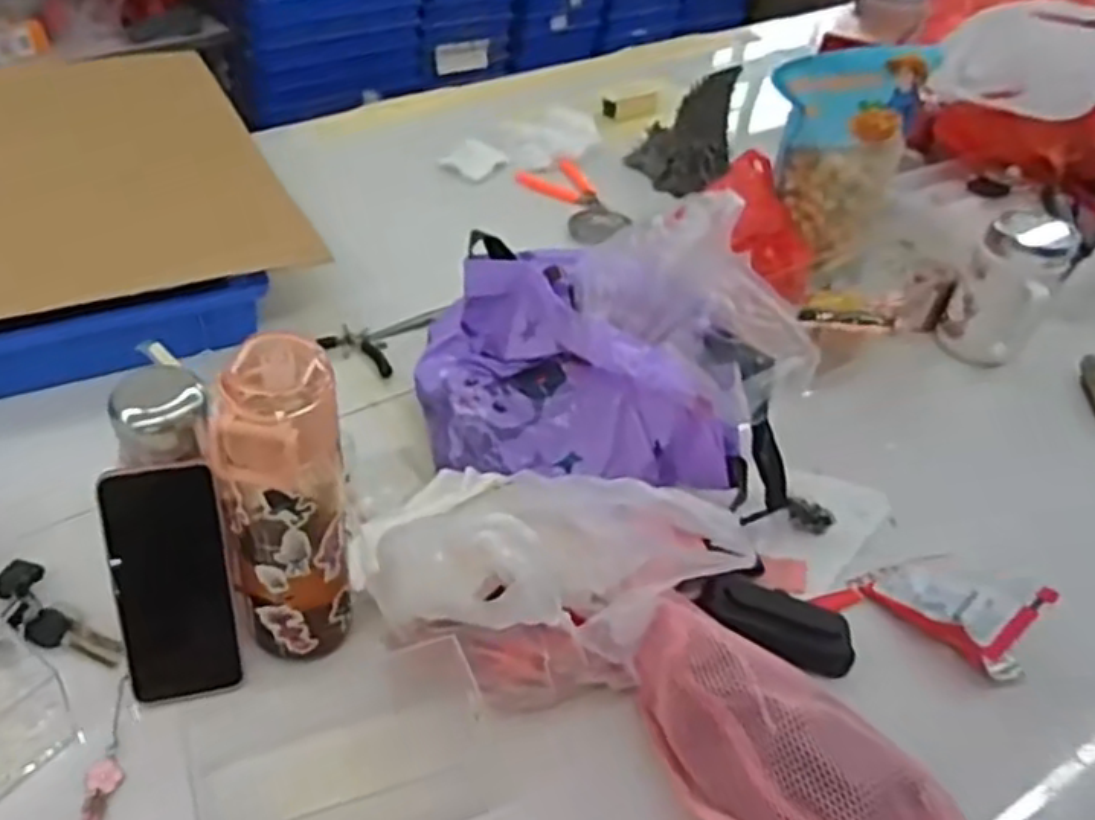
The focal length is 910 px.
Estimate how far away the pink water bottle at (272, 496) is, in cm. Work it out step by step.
Edge pixels: (263, 333), (299, 660)
Actual span ~ 21.1 cm
Span in the image = sqrt((299 - 263)**2 + (660 - 333)**2) = 329 px
Distance from the camera = focal length * actual span / span in the image = 910 * 21.1 / 329 = 58.4 cm
